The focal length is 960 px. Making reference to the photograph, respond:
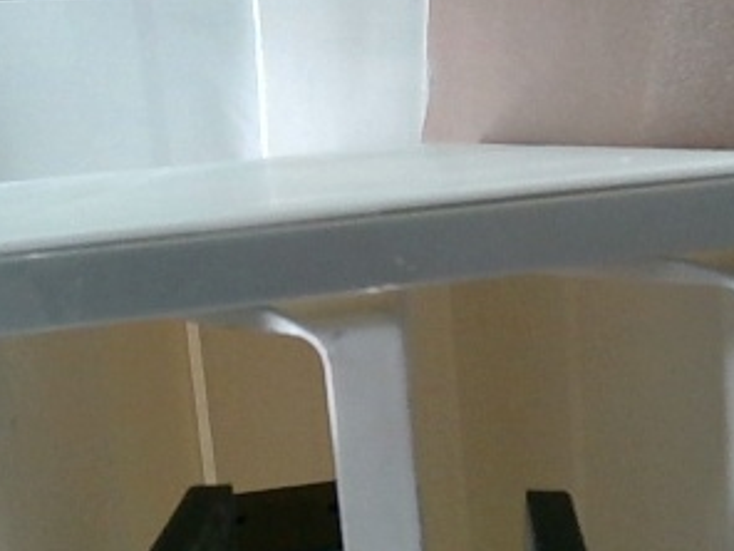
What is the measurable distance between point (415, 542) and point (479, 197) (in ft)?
0.170

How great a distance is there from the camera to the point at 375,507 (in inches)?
5.61

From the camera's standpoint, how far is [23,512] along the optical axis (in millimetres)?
167

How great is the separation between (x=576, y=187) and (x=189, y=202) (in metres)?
0.059

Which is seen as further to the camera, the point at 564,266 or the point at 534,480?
the point at 534,480

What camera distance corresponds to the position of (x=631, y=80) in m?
0.272

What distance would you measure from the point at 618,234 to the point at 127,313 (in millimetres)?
68

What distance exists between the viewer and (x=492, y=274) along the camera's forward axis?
0.133 m

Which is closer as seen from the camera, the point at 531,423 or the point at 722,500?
the point at 722,500

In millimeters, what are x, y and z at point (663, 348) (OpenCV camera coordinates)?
(58, 14, 184)

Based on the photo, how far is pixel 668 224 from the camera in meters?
0.135

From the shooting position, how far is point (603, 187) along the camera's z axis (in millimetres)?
133

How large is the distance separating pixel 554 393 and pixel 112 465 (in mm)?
110

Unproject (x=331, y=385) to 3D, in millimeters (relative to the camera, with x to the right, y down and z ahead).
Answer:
(-5, 16, 139)

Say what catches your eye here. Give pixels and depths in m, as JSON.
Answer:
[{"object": "white slat", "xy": [378, 445], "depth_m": 0.141}]

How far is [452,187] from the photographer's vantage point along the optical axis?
0.139m

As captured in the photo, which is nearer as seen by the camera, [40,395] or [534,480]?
[40,395]

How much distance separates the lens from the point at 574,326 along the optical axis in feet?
0.770
